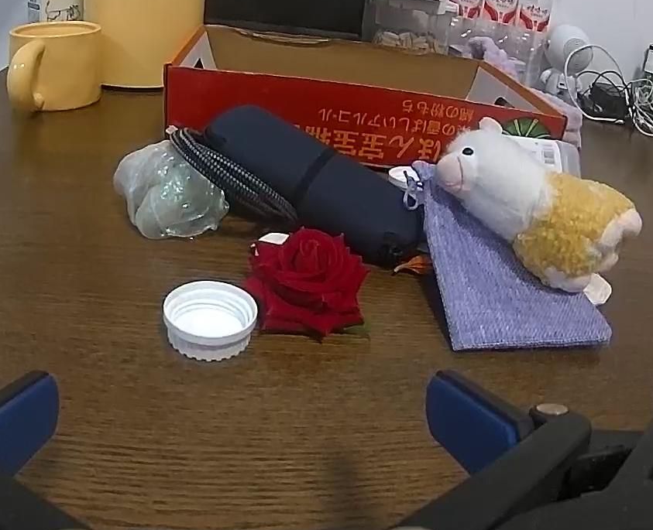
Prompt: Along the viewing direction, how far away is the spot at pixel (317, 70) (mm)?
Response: The spot at pixel (317, 70) sits about 625 millimeters away.

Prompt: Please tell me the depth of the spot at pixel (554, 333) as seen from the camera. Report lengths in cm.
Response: Maybe 28.3 centimeters.

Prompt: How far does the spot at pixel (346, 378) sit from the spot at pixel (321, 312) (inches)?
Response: 1.3 inches

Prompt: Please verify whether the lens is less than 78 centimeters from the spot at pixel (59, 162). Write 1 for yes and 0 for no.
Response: 1

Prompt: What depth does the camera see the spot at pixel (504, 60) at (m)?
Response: The camera is 0.677 meters from the spot at pixel (504, 60).

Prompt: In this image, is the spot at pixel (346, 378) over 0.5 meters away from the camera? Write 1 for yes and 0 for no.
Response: 0

